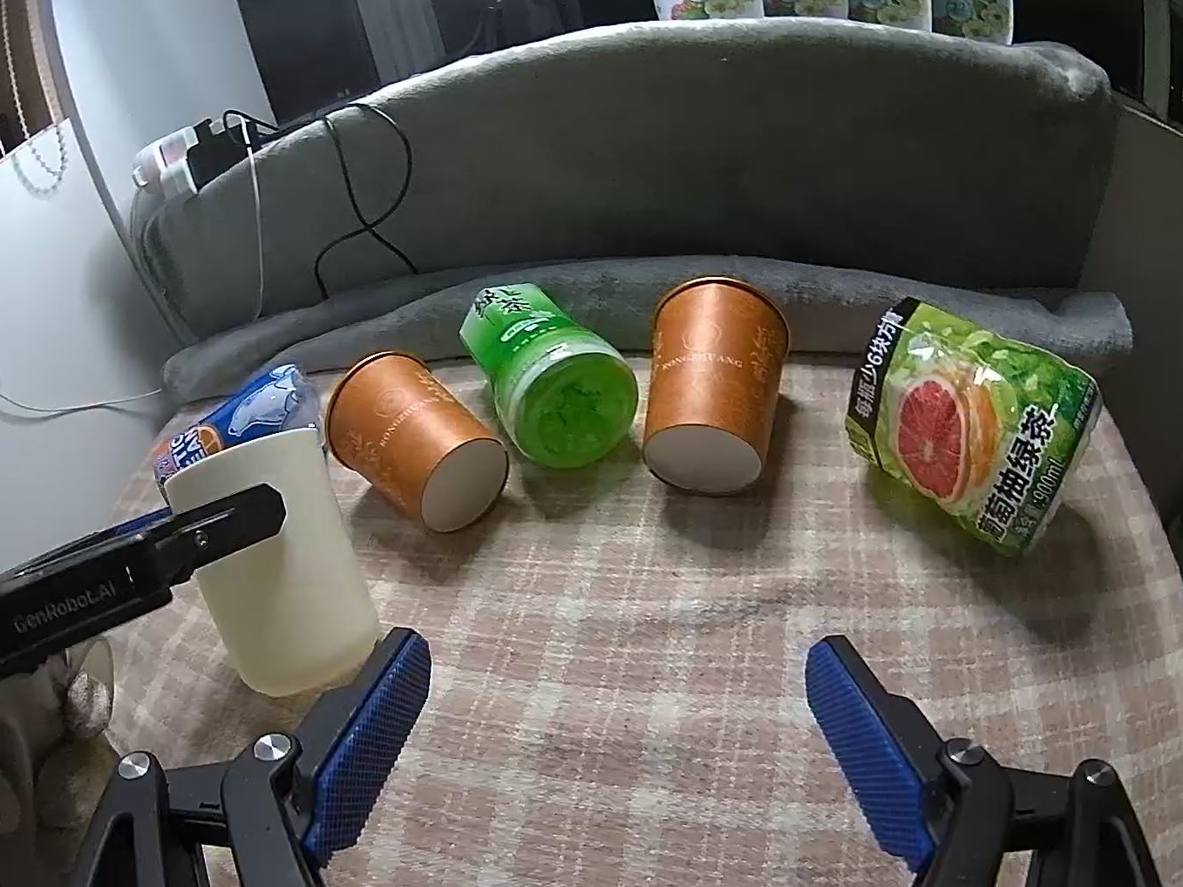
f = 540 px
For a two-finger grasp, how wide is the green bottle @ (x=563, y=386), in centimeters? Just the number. 5.7
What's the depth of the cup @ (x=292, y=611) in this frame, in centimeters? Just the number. 16.6
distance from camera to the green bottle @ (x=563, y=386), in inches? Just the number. 9.1
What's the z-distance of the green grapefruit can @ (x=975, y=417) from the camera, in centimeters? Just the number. 15.9
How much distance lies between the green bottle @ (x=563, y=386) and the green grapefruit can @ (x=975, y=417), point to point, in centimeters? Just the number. 16.8
